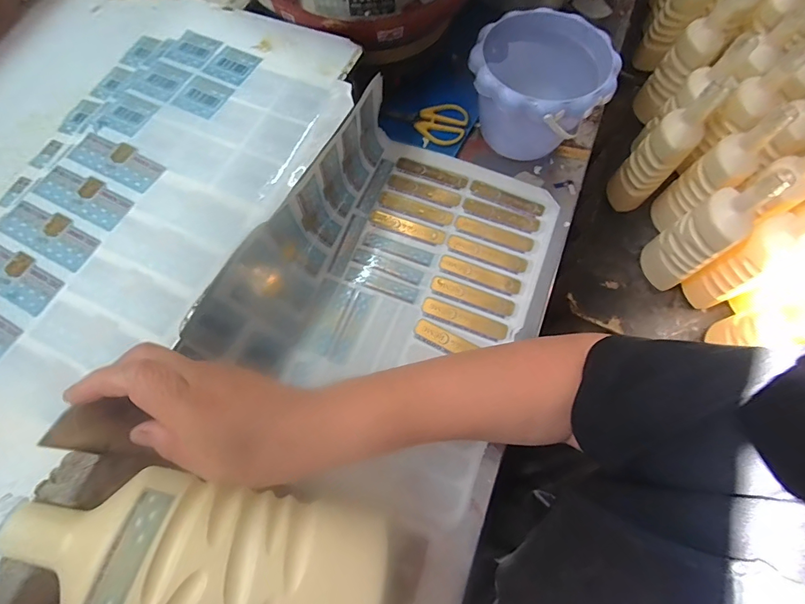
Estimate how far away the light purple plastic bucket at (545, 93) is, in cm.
49.8
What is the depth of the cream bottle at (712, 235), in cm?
64.9
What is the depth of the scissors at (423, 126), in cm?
53.9
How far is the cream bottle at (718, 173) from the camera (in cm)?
67.2
